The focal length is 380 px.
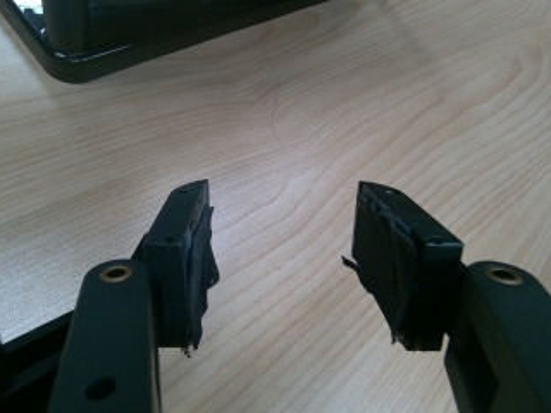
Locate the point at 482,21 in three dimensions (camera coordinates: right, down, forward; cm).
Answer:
(18.9, -16.9, 35.5)

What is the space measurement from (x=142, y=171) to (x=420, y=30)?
25.8cm

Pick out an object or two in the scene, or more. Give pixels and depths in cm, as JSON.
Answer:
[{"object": "bench", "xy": [400, 104], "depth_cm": 24.7}]

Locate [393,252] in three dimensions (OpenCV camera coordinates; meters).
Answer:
(0.026, 0.010, 0.086)

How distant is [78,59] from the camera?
0.500 feet

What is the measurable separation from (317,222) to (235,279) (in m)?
0.051

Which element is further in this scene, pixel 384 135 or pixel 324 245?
pixel 384 135

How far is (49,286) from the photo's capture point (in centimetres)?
12.2

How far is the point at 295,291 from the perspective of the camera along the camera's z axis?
0.159 m

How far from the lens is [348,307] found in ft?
0.545

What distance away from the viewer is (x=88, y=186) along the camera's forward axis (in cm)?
14.2

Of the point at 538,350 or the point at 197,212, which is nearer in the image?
the point at 538,350

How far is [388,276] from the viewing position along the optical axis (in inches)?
3.50

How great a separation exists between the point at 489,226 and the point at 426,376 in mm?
106

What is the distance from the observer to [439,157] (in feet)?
0.783

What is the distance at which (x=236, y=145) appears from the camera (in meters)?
0.180

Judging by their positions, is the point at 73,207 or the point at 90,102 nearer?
the point at 73,207

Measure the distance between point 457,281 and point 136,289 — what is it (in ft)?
0.204
